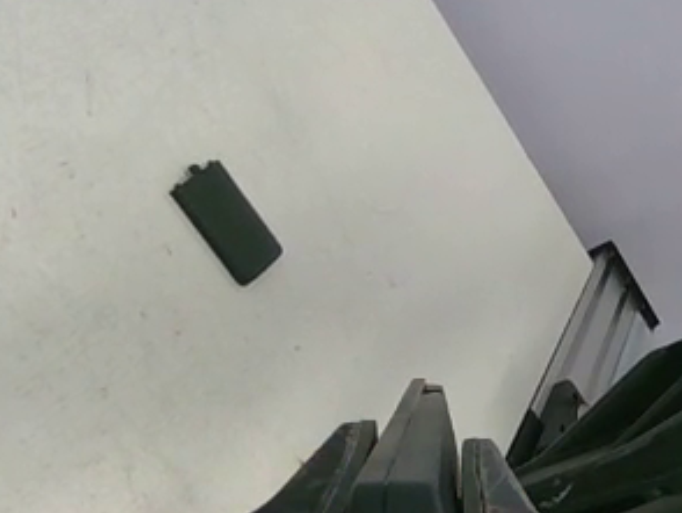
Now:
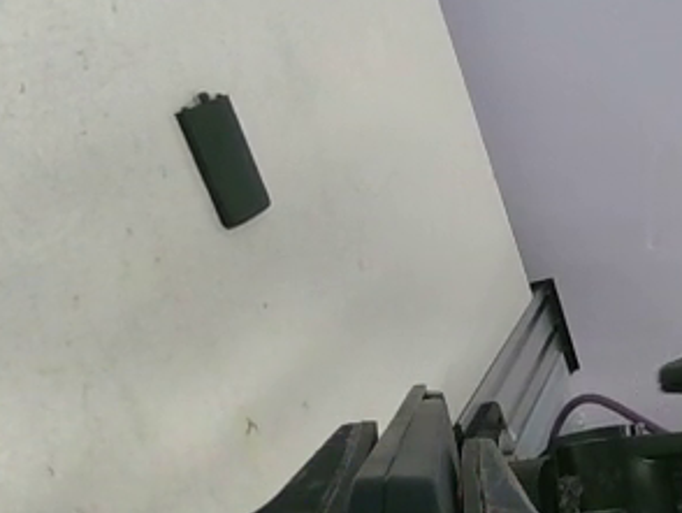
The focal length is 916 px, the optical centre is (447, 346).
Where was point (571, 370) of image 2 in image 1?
[652, 326]
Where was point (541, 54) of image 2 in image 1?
[545, 24]
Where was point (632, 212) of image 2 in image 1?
[673, 157]
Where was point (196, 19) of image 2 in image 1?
[173, 97]
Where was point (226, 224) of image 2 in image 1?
[241, 281]
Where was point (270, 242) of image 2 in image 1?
[290, 286]
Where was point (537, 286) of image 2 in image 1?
[596, 252]
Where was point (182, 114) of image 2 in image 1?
[176, 191]
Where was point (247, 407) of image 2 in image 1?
[295, 448]
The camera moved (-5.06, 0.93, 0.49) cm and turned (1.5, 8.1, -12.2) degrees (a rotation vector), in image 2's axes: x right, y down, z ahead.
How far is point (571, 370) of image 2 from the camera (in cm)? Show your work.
Match in image 1: (652, 326)
Lens distortion: small
Without the rotation = (652, 326) rotated by (-1.5, -8.1, 12.2) degrees = (517, 379)
Disparity in x = 517 - 571 = -54 px
Pixels from centre = 517 - 447 = 70 px
Depth = (focal length × move right - pixels from centre × move ahead) / disparity = (916 × (-5.06) - 70 × 0.49) / (-54) = (-4634.96 - 34.3) / (-54) = -4669.26 / (-54) = 86.5 cm
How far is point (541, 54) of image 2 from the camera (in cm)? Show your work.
Match in image 1: (545, 24)
Lens distortion: small
Without the rotation = (545, 24) rotated by (-1.5, -8.1, 12.2) degrees = (478, 67)
Disparity in x = 478 - 541 = -63 px
Pixels from centre = 478 - 447 = 31 px
Depth = (focal length × move right - pixels from centre × move ahead) / disparity = (916 × (-5.06) - 31 × 0.49) / (-63) = (-4634.96 - 15.19) / (-63) = -4650.15 / (-63) = 73.8 cm
